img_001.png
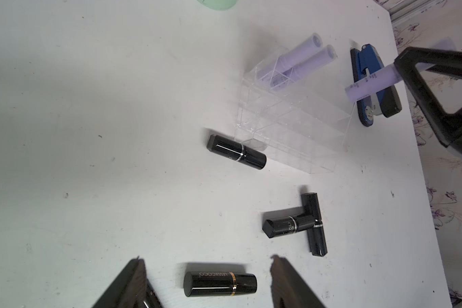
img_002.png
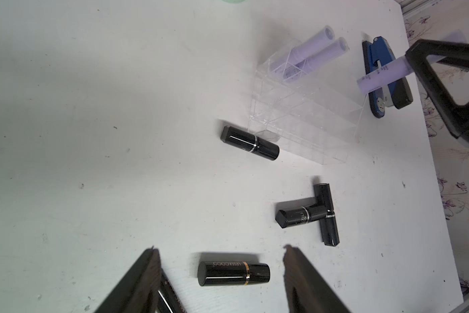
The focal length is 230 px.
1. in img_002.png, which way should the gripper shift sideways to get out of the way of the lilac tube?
Left
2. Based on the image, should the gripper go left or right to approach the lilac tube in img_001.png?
Right
